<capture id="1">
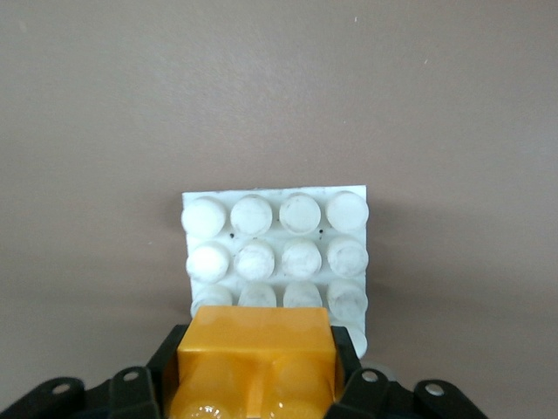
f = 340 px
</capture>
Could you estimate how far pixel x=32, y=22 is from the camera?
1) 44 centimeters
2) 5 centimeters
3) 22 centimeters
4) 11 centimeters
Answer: 3
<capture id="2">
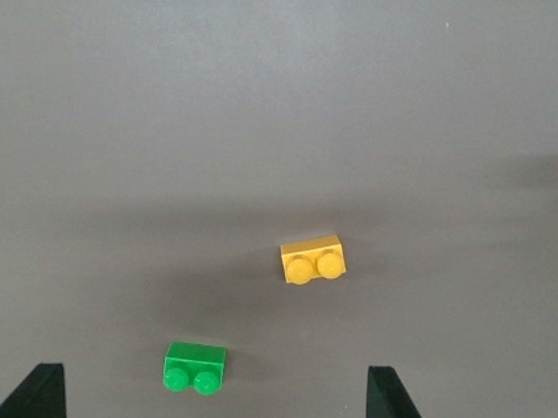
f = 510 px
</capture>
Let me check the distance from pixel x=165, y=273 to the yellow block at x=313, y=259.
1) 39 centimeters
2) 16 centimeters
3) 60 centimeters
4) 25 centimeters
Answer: 2
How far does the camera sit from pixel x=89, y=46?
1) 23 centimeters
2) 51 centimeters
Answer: 2
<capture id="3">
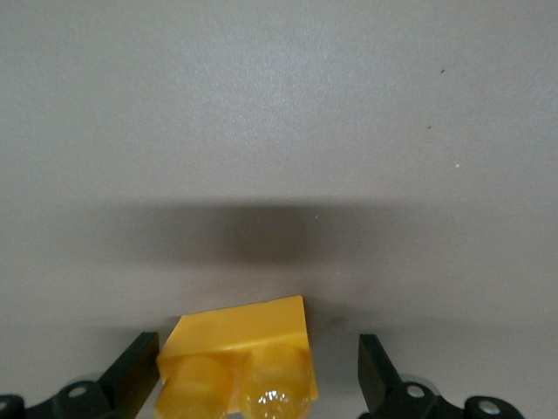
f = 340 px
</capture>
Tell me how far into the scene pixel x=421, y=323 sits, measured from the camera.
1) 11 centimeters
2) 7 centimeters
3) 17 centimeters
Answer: 3
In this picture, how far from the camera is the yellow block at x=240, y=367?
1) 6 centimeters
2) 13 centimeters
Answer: 2
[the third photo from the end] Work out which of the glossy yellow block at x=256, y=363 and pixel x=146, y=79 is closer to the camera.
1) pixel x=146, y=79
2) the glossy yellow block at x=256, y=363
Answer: 2
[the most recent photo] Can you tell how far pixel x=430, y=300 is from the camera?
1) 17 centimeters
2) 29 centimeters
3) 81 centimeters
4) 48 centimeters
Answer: 1
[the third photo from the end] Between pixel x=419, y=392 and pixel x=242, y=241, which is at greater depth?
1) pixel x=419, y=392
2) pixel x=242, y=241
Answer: 2
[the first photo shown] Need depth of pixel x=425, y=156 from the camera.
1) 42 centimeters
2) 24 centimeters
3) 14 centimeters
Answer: 2
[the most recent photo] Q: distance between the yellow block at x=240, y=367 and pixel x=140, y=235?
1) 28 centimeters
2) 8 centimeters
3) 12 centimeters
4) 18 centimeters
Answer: 2
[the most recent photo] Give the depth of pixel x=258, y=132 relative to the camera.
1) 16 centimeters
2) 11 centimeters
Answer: 1
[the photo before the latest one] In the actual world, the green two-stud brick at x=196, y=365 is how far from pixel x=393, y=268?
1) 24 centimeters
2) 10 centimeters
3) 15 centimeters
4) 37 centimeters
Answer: 1
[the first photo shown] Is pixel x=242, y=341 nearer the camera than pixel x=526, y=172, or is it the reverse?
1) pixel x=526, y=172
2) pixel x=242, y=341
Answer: 2
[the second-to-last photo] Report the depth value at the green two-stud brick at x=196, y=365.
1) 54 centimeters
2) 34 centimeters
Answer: 1
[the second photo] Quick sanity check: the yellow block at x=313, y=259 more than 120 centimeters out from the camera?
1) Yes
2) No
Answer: 2
